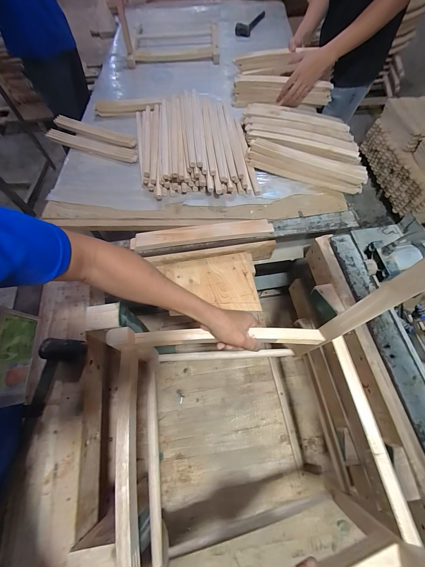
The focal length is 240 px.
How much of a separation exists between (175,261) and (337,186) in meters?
0.598

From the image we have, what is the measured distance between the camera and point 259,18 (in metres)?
1.309

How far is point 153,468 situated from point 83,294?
43.6 centimetres

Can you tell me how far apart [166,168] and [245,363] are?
30.30 inches

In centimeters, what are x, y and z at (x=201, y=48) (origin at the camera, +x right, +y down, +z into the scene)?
(-5.7, -117.2, 121.3)

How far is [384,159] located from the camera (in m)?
1.651

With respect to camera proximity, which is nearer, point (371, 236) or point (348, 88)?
point (371, 236)

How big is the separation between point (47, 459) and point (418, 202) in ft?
6.527

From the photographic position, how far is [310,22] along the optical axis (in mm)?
970

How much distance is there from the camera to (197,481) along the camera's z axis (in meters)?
0.795

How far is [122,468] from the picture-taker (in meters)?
0.397

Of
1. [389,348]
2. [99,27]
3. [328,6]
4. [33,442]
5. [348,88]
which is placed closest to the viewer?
[33,442]

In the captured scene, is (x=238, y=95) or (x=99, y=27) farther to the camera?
(x=99, y=27)

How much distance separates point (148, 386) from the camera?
0.603 m

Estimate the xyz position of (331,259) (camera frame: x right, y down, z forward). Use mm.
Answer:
(323, -66, 661)

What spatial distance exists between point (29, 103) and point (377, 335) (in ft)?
9.494

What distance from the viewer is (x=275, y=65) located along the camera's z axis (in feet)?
3.185

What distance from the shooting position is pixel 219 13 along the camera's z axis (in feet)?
4.341

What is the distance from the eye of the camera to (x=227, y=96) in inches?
41.48

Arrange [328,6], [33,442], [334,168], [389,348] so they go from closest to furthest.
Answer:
1. [33,442]
2. [389,348]
3. [334,168]
4. [328,6]

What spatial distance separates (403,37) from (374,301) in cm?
260.7

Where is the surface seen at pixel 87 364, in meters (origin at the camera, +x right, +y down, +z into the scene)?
(-0.276, 0.179, 0.536)
